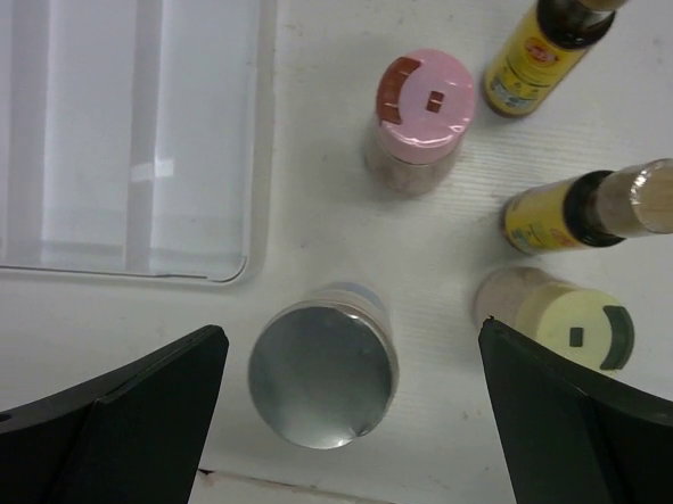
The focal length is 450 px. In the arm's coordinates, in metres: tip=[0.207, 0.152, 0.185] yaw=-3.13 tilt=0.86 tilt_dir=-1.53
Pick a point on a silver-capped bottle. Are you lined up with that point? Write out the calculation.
Silver-capped bottle: at (325, 364)
Going straight down, the gripper lands at: (355, 328)
Gap right in the picture ≈ -0.011 m
Gap up in the picture ≈ -0.014 m
Picture right, in the arm's axes = (cos(yaw), sin(yaw)) = (cos(-3.13), sin(-3.13)) = (-1.000, -0.012)
Picture up, in the arm's axes = (-sin(yaw), cos(yaw)) = (0.012, -1.000)
Move = gap right × picture right + gap up × picture up = -0.011 × (-1.000, -0.012) + (-0.014) × (0.012, -1.000) = (0.011, 0.014) m
Target = tip + move = (0.207, 0.152) + (0.011, 0.014) = (0.218, 0.166) m
Length of the move = √(0.011² + 0.014²) = 0.018 m
Lined up (within 0.02 m)? 0.018 < 0.02, so yes
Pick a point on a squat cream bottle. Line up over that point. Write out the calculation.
Squat cream bottle: at (564, 320)
Going straight down, the gripper lands at: (355, 328)
Gap right in the picture ≈ 0.096 m
Gap up in the picture ≈ -0.004 m
Picture right, in the arm's axes = (cos(yaw), sin(yaw)) = (cos(-3.13), sin(-3.13)) = (-1.000, -0.012)
Picture up, in the arm's axes = (-sin(yaw), cos(yaw)) = (0.012, -1.000)
Move = gap right × picture right + gap up × picture up = 0.096 × (-1.000, -0.012) + (-0.004) × (0.012, -1.000) = (-0.096, 0.003) m
Target = tip + move = (0.207, 0.152) + (-0.096, 0.003) = (0.111, 0.155) m
Length of the move = √((-0.096)² + 0.003²) = 0.096 m
Already lined up (within 0.02 m)? 0.096 ≥ 0.02, so no
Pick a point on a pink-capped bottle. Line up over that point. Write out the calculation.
Pink-capped bottle: at (424, 108)
Going straight down, the gripper lands at: (355, 328)
Gap right in the picture ≈ 0.031 m
Gap up in the picture ≈ 0.096 m
Picture right, in the arm's axes = (cos(yaw), sin(yaw)) = (cos(-3.13), sin(-3.13)) = (-1.000, -0.012)
Picture up, in the arm's axes = (-sin(yaw), cos(yaw)) = (0.012, -1.000)
Move = gap right × picture right + gap up × picture up = 0.031 × (-1.000, -0.012) + 0.096 × (0.012, -1.000) = (-0.030, -0.096) m
Target = tip + move = (0.207, 0.152) + (-0.030, -0.096) = (0.177, 0.056) m
Length of the move = √((-0.030)² + (-0.096)²) = 0.101 m
Already lined up (within 0.02 m)? 0.101 ≥ 0.02, so no
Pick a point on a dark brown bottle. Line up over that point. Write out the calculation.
Dark brown bottle: at (546, 58)
Going straight down, the gripper lands at: (355, 328)
Gap right in the picture ≈ 0.094 m
Gap up in the picture ≈ 0.126 m
Picture right, in the arm's axes = (cos(yaw), sin(yaw)) = (cos(-3.13), sin(-3.13)) = (-1.000, -0.012)
Picture up, in the arm's axes = (-sin(yaw), cos(yaw)) = (0.012, -1.000)
Move = gap right × picture right + gap up × picture up = 0.094 × (-1.000, -0.012) + 0.126 × (0.012, -1.000) = (-0.092, -0.127) m
Target = tip + move = (0.207, 0.152) + (-0.092, -0.127) = (0.115, 0.025) m
Length of the move = √((-0.092)² + (-0.127)²) = 0.157 m
Already lined up (within 0.02 m)? 0.157 ≥ 0.02, so no
